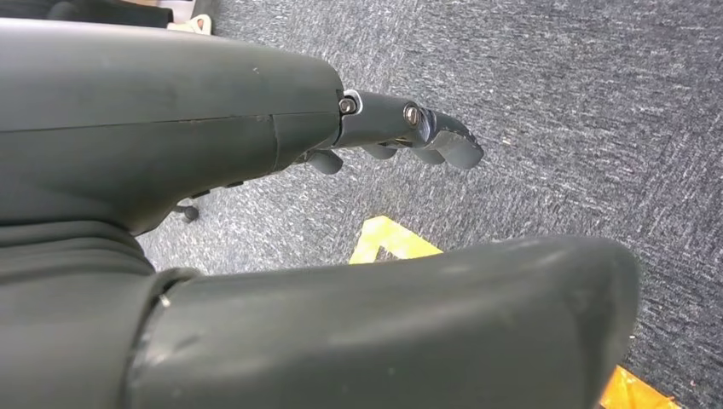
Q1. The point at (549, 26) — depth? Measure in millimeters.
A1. 652 millimeters

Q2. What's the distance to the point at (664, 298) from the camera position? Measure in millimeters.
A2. 540 millimeters

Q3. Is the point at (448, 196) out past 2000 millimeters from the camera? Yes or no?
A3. no

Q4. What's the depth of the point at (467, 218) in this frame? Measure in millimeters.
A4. 741 millimeters

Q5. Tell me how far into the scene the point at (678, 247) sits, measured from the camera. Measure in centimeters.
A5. 53.2 centimeters

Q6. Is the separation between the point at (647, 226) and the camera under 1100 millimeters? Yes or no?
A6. yes

